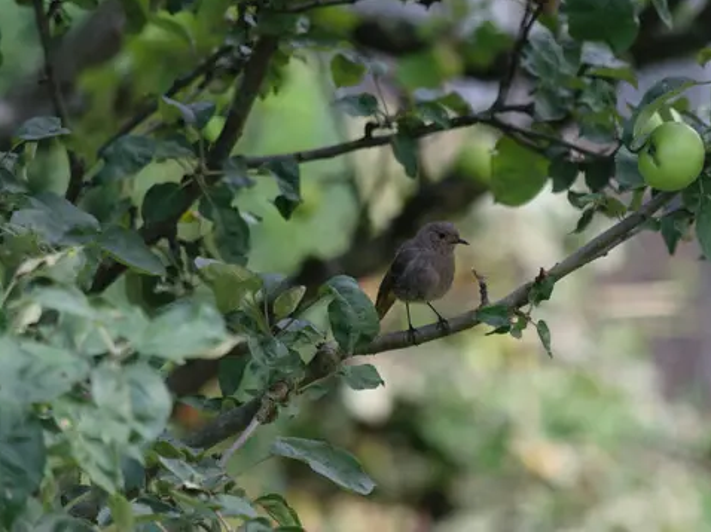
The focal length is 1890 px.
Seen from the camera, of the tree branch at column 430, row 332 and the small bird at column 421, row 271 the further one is the small bird.
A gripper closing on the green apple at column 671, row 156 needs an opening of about 6 centimeters.
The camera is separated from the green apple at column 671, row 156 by 156 centimeters.
